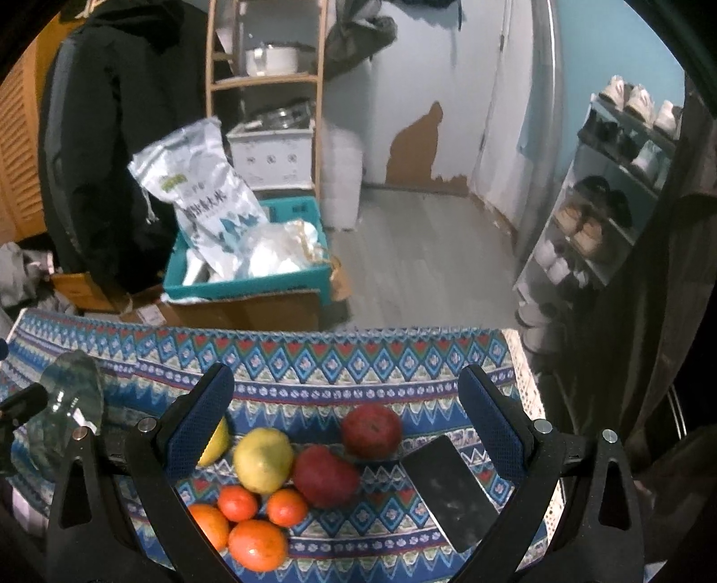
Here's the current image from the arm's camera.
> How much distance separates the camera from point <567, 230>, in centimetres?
70.9 cm
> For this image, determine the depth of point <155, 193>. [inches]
16.9 in
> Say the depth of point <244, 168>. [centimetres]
64.5 cm
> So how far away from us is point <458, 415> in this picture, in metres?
0.333 m
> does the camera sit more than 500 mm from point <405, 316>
yes
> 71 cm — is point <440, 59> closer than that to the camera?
no
